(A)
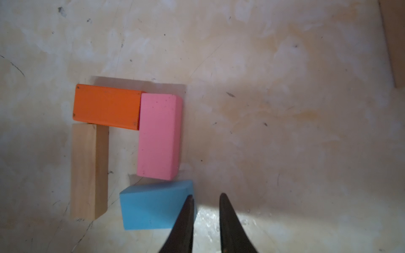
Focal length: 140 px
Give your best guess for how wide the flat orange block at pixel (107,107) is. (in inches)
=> 1.1 in, roughly.
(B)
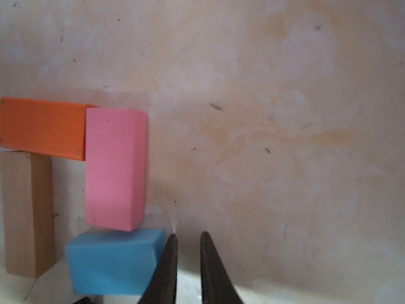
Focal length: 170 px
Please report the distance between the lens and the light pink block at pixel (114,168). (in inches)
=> Roughly 3.6 in from the viewpoint.
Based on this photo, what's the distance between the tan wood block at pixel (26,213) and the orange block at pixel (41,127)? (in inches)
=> I'd say 2.1 in.
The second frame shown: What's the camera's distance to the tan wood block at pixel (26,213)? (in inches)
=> Depth: 4.2 in.
